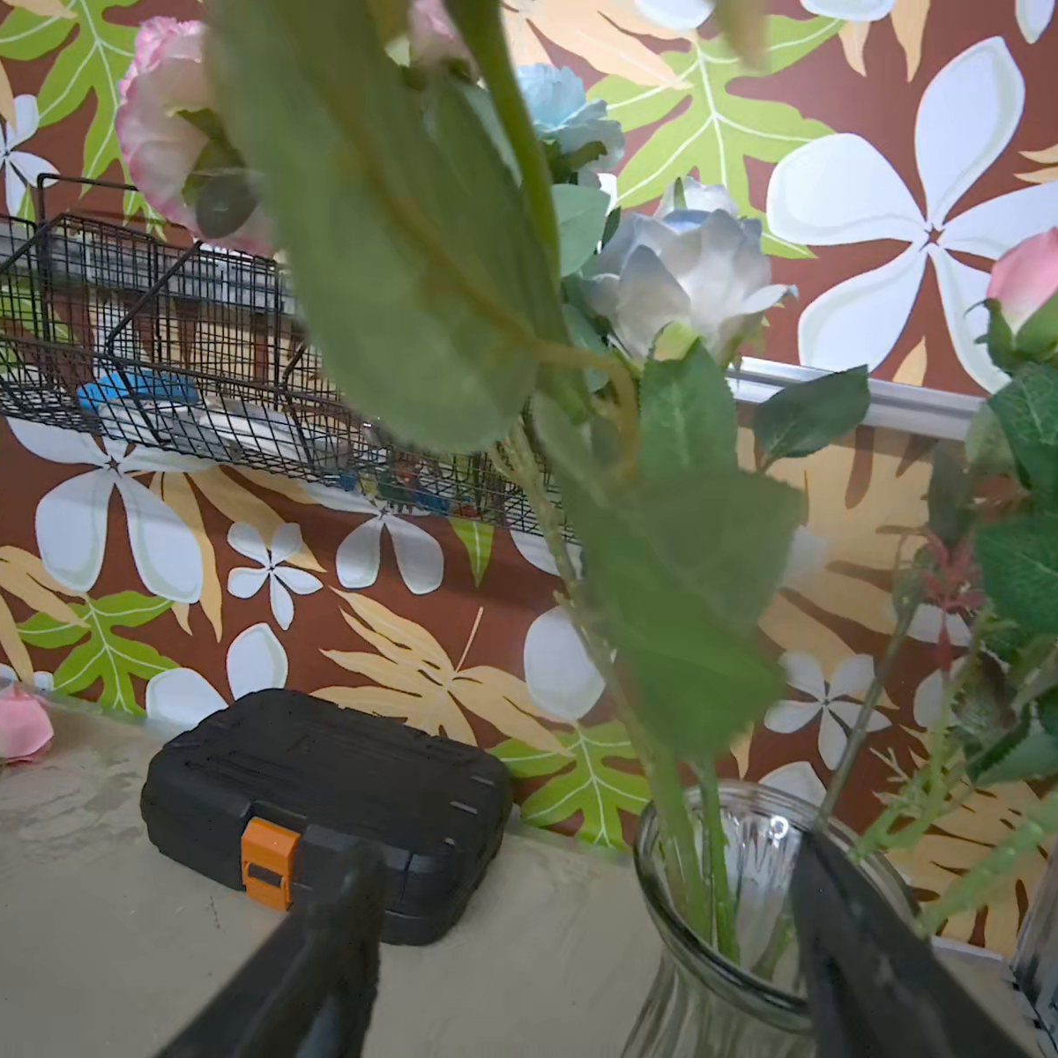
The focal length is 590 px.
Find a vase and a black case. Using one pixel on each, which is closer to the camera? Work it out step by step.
Vase: pixel (726, 1008), depth ≈ 18.4 cm
Black case: pixel (333, 773), depth ≈ 43.6 cm
Depths: 18.4 < 43.6
Closer to the camera: vase
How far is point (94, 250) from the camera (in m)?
0.496
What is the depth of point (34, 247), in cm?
50.1
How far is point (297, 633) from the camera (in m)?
0.561
